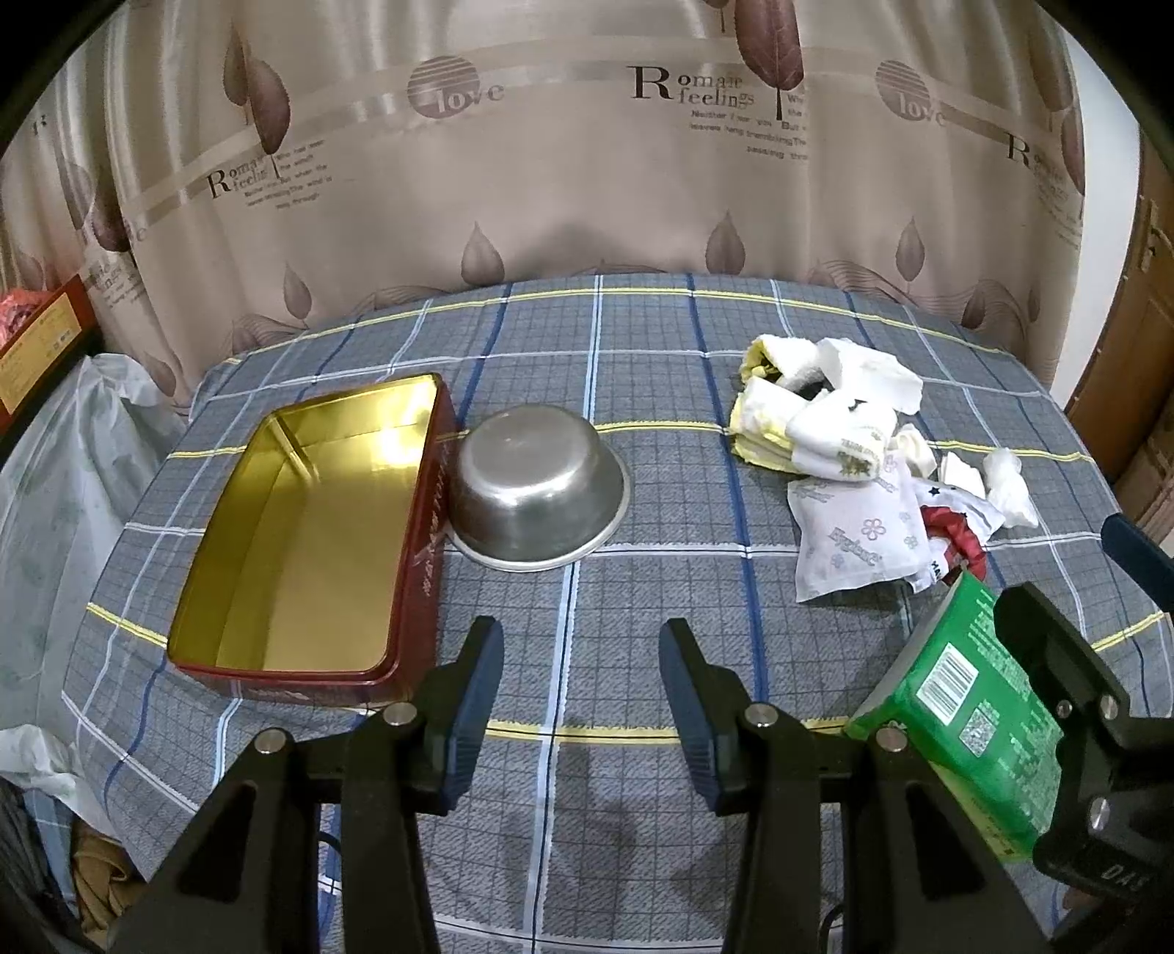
### How wide is the steel bowl seen at (540,492), so I know how far to open the claw in cm?
Roughly 11.3 cm.

### Compare the depth of the blue-grey checked cloth seen at (580,839) and the steel bowl seen at (540,492); which is closer to the camera?
The blue-grey checked cloth.

